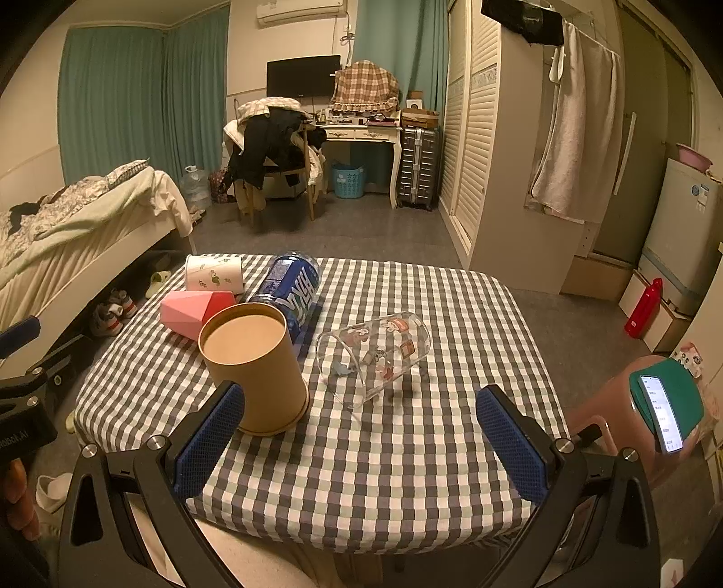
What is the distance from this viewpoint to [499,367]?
28.4 centimetres

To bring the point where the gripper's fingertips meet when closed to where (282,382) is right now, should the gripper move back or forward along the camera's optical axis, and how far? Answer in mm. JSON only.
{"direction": "forward", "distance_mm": 73}

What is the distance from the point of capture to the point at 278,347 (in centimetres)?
19.1

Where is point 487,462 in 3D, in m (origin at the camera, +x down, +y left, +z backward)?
(0.138, -0.109, -0.195)

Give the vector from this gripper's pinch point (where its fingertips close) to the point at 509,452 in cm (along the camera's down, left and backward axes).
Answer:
(1.3, -4.8, 5.6)

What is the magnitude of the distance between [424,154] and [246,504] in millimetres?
2332

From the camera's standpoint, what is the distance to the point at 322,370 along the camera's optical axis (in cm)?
28.0

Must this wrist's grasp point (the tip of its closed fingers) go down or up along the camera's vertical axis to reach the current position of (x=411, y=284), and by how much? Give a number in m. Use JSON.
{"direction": "up", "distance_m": 0.066}

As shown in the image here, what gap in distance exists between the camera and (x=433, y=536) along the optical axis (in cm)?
14.9

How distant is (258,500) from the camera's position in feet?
0.541

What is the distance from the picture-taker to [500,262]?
4.125ft

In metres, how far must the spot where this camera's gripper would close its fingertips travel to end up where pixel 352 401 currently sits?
0.134

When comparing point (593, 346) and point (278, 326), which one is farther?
point (593, 346)

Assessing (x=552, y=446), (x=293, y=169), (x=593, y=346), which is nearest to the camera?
(x=552, y=446)

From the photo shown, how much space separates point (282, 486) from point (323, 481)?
33mm

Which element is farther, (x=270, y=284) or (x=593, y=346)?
(x=593, y=346)

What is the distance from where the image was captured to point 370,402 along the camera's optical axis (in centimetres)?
25.2

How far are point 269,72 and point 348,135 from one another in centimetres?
121.0

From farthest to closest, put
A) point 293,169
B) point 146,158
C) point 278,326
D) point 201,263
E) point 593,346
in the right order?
point 146,158
point 293,169
point 593,346
point 201,263
point 278,326

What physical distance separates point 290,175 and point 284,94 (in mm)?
938

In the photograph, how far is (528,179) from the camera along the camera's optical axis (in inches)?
38.82

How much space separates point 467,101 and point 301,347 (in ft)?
6.269

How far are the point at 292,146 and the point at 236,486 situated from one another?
5.864 feet

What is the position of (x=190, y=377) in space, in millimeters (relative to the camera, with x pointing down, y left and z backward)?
(80, 187, -256)

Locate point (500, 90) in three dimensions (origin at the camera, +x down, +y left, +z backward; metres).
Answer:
(-0.869, -0.569, -0.778)

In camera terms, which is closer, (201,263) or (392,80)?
(201,263)

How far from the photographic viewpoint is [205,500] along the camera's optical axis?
156mm
